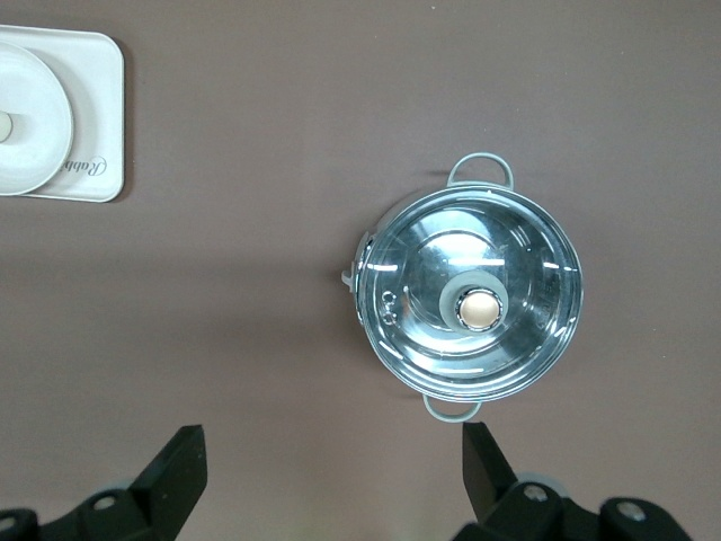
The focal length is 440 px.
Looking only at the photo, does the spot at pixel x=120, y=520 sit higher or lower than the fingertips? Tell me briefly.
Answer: The spot at pixel x=120, y=520 is lower in the photo.
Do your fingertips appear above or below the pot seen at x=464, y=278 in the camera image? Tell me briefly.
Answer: In the camera image, the fingertips are below the pot seen at x=464, y=278.
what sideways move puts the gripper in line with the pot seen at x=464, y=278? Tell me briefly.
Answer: Roughly 115 mm right.
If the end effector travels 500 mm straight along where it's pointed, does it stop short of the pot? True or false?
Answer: false
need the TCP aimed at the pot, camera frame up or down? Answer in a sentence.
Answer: It has to go up to point at the pot.
